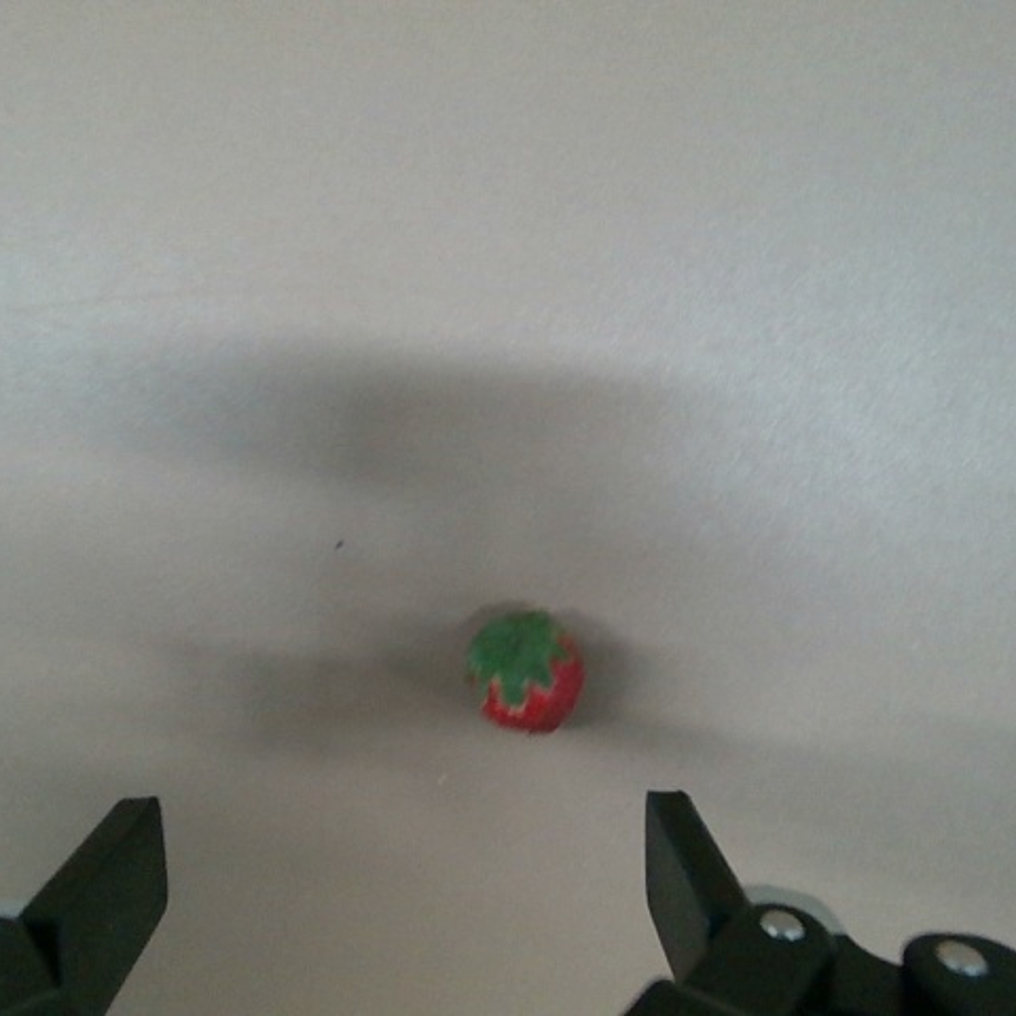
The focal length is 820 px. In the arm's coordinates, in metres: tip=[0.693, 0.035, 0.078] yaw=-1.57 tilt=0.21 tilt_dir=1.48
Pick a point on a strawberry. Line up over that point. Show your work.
Strawberry: at (523, 657)
Spot straight below the gripper: (477, 685)
Gap right in the picture ≈ 0.017 m
Gap up in the picture ≈ 0.017 m
Picture right, in the arm's axes = (cos(yaw), sin(yaw)) = (cos(-1.57), sin(-1.57)) = (0.001, -1.000)
Picture up, in the arm's axes = (-sin(yaw), cos(yaw)) = (1.000, 0.001)
Move = gap right × picture right + gap up × picture up = 0.017 × (0.001, -1.000) + 0.017 × (1.000, 0.001) = (0.017, -0.017) m
Target = tip + move = (0.693, 0.035) + (0.017, -0.017) = (0.710, 0.018) m
Length of the move = √(0.017² + (-0.017)²) = 0.024 m
Lined up to begin with (within 0.02 m)? 0.024 ≥ 0.02, so no
